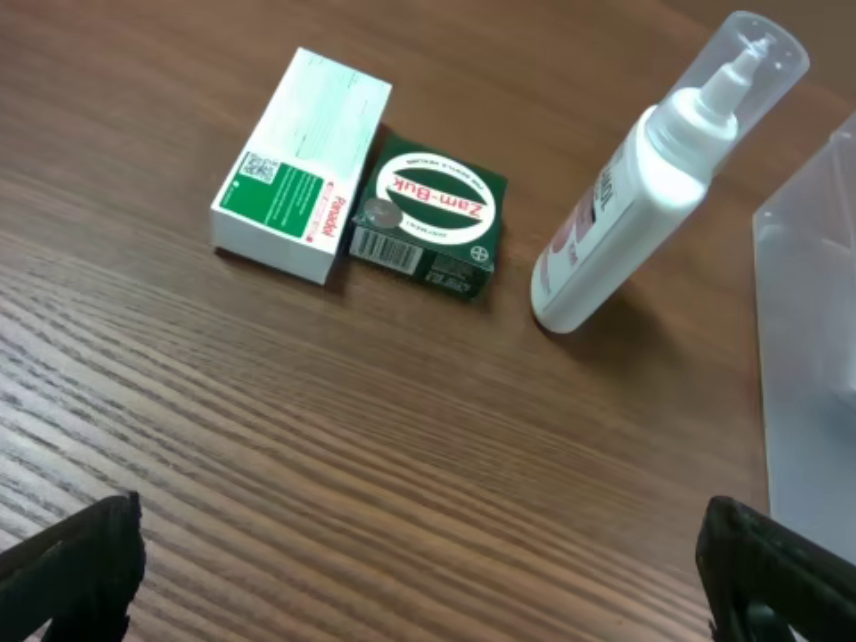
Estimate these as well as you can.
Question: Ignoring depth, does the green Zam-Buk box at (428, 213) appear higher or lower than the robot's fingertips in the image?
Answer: In the image, the green Zam-Buk box at (428, 213) appears higher than the robot's fingertips.

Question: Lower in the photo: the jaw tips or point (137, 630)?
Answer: Point (137, 630) is lower in the photo.

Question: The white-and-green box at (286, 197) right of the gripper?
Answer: Nope

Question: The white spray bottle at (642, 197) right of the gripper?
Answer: Yep

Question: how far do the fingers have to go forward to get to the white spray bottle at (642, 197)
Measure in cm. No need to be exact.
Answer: 13 cm along the approach axis.

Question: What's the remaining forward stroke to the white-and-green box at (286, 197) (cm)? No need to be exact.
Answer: About 16 cm.

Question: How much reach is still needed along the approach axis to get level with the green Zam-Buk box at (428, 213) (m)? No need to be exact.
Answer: 0.18 m along the approach axis.

